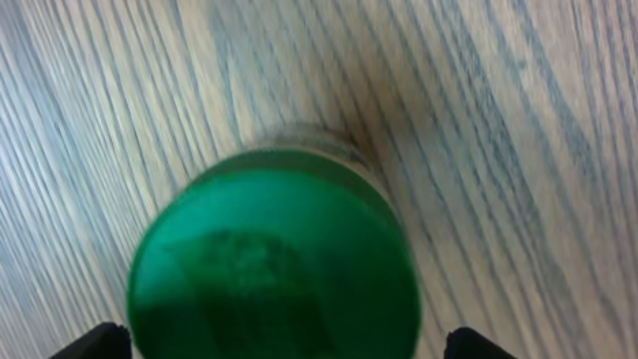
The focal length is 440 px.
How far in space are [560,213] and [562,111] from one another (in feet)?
0.13

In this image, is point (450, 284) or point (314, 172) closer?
point (314, 172)

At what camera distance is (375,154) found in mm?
172

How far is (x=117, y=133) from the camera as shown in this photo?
17.4 centimetres

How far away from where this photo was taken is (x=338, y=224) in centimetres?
8.9

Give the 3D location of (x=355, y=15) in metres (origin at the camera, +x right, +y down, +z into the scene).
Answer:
(0.013, -0.059, 0.162)

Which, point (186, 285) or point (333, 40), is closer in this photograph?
point (186, 285)

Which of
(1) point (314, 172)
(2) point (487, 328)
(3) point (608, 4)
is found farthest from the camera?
(2) point (487, 328)

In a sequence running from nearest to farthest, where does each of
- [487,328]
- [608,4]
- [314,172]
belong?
[314,172] < [608,4] < [487,328]

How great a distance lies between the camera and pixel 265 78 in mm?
168

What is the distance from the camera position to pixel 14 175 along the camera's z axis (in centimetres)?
17.9

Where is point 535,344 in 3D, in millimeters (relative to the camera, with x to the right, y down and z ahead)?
(90, 69, 187)

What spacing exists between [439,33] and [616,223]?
10.0cm

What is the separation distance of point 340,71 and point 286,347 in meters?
0.10

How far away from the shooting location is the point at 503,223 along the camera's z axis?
6.95 inches

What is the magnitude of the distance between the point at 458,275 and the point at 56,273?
0.567 feet

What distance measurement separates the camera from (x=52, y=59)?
0.553 ft

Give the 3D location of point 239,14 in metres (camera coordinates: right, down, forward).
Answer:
(-0.030, -0.061, 0.163)

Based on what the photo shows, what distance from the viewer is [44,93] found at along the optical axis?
17.1cm

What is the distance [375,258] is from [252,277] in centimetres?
2.6

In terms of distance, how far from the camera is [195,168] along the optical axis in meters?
0.18

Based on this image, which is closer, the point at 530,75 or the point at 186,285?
the point at 186,285

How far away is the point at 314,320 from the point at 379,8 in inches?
4.55
